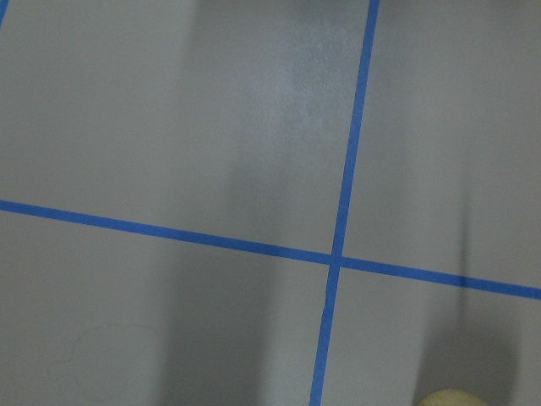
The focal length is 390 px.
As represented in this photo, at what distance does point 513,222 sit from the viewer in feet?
1.207

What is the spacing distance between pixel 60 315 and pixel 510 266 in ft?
1.397

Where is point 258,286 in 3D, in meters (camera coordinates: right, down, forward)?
(-0.013, 0.080, 0.369)

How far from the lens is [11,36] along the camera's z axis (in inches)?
16.61

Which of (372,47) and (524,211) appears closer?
(524,211)

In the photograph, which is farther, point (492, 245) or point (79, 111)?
point (79, 111)

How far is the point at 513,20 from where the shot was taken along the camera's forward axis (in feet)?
1.308

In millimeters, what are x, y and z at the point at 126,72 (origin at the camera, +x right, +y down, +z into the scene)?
(-152, -135, 409)

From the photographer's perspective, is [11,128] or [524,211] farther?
[11,128]

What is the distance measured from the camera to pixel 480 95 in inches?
15.29

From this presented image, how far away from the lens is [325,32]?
40.6 cm

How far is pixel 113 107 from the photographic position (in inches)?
15.87

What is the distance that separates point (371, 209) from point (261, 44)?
20.4cm

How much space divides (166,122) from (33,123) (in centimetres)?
14.1

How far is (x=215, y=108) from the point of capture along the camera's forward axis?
398mm

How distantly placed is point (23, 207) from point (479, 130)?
45.9 cm

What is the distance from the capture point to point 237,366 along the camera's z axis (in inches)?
14.13

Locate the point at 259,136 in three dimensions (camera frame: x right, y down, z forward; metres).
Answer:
(-0.013, -0.065, 0.392)

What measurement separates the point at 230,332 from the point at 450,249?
22.0 cm

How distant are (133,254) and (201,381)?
5.31 inches

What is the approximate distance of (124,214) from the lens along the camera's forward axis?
38.5cm
